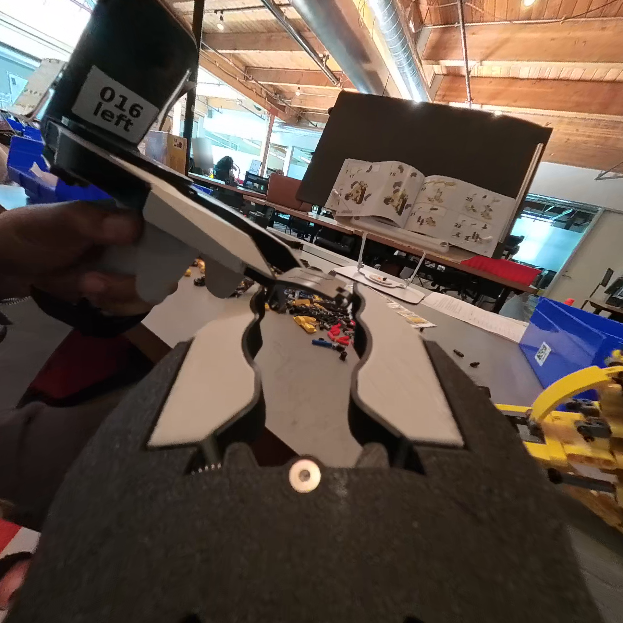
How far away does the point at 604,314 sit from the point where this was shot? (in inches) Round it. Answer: 147 in
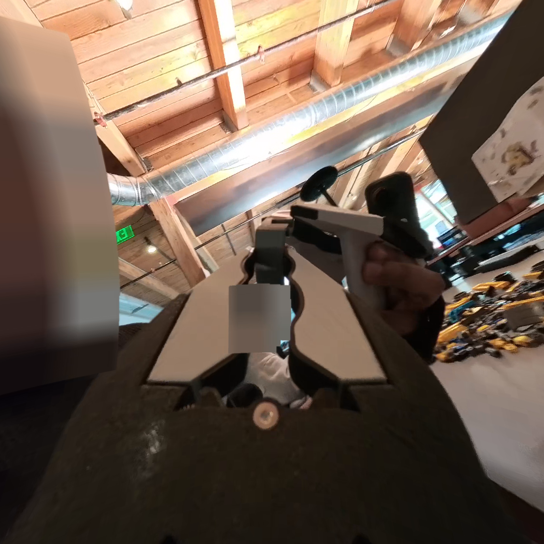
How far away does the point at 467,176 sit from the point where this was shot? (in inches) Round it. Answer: 20 in
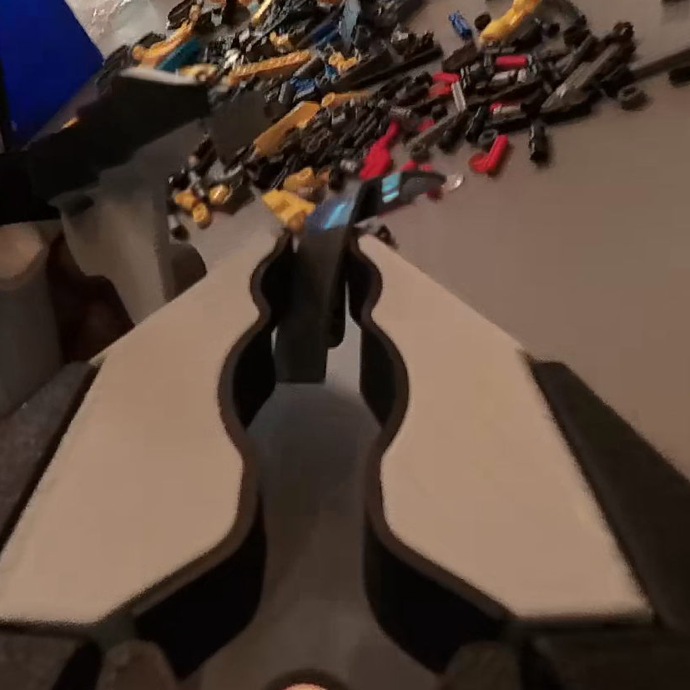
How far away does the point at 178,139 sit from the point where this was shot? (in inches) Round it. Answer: 5 in
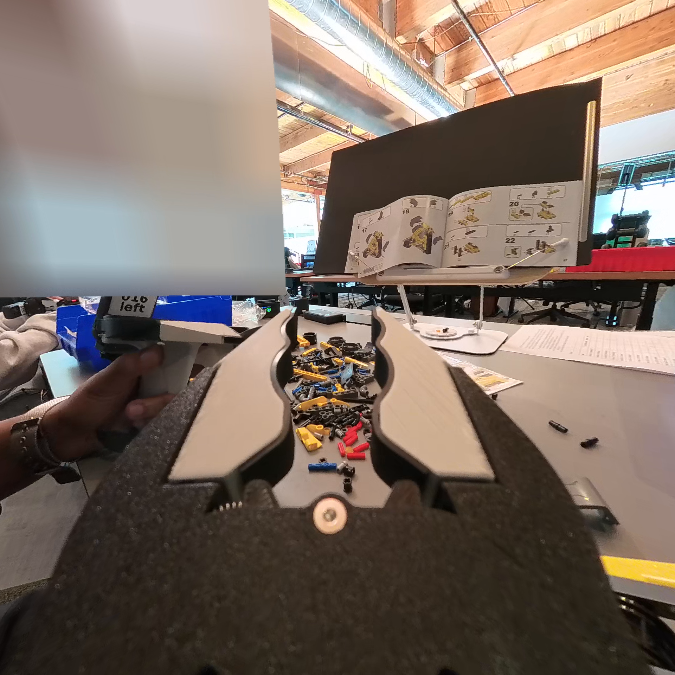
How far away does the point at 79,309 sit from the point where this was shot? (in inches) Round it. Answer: 24 in
